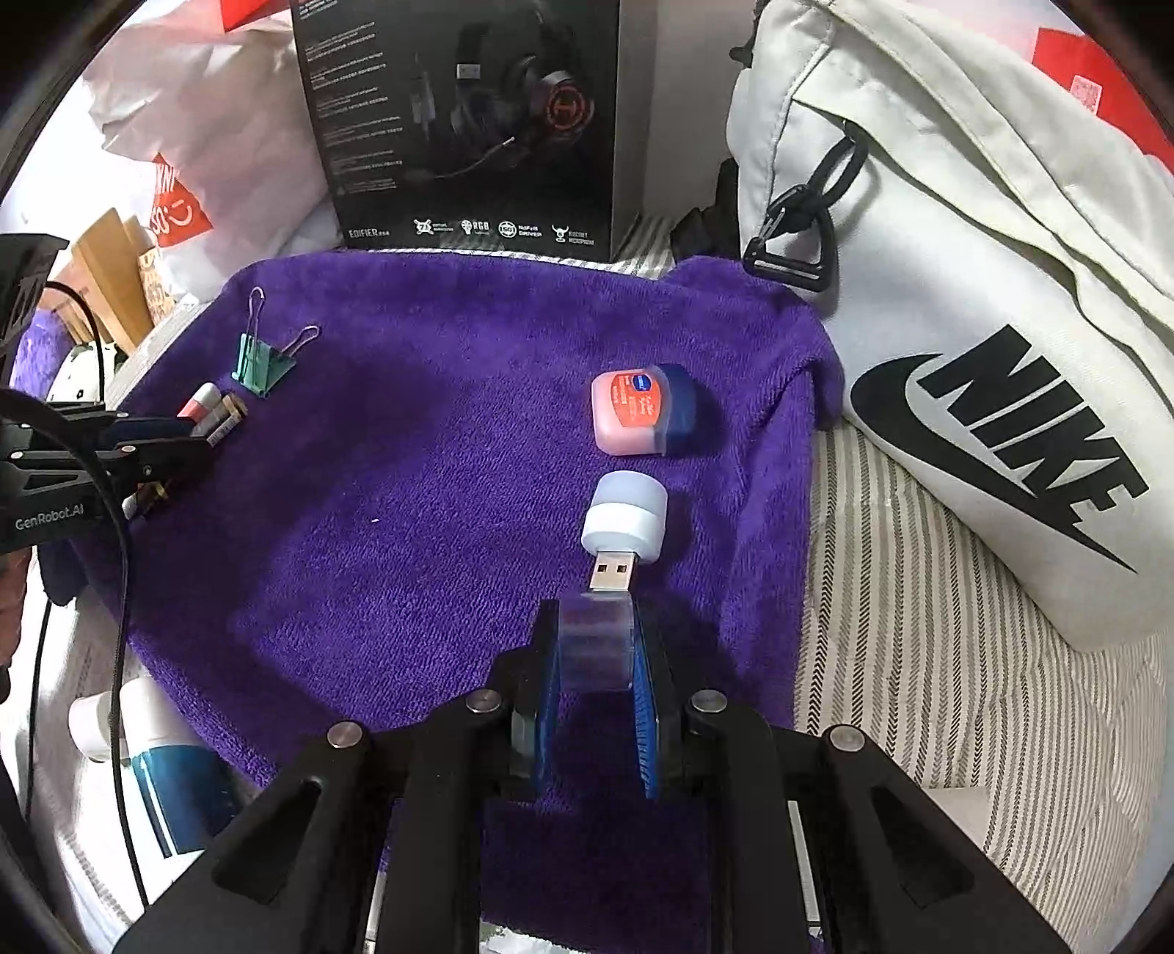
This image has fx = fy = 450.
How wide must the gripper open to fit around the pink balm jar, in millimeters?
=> 37 mm
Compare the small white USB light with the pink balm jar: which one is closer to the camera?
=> the small white USB light
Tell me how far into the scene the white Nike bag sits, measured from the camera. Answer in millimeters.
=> 95 mm
